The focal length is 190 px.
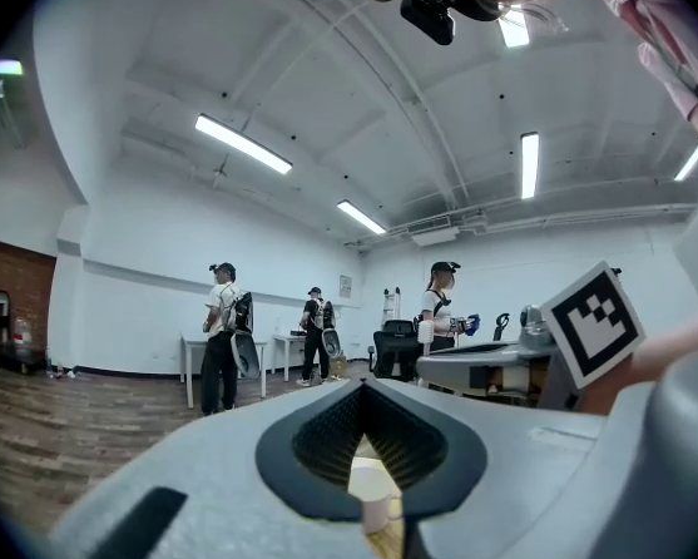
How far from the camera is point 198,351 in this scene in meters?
2.327

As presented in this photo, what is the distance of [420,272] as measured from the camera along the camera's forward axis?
13.649ft

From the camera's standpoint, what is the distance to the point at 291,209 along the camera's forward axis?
352.3 cm

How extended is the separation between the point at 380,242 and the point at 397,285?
4.356 feet

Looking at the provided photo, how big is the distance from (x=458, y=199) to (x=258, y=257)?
3.901 m

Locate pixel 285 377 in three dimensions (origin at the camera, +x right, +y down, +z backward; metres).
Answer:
(-1.050, 1.587, -2.776)

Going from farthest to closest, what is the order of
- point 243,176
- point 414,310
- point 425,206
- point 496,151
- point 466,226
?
1. point 414,310
2. point 425,206
3. point 466,226
4. point 243,176
5. point 496,151

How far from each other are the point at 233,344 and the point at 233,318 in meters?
0.242

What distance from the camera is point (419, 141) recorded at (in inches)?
81.34

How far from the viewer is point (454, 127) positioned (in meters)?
1.886

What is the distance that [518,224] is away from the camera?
2.531m

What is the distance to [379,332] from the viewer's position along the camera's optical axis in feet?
6.210

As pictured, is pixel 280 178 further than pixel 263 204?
No

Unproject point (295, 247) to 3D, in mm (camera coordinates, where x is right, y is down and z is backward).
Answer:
(-1099, -658, -3792)

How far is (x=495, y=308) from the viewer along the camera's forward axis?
3.031 m

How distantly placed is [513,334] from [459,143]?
3.332 m
